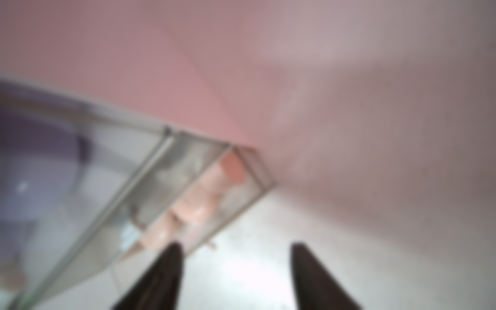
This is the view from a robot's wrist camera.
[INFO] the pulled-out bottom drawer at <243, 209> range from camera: 15.3 cm
